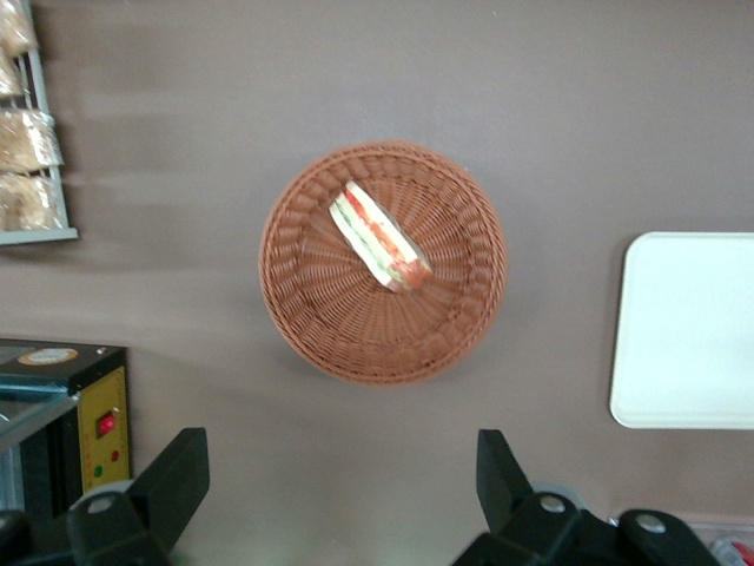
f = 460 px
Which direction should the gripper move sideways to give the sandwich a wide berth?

Left

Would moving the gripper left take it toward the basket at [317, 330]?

Yep

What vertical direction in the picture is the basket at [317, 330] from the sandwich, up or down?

Down

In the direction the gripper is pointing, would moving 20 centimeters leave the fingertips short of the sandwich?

Yep

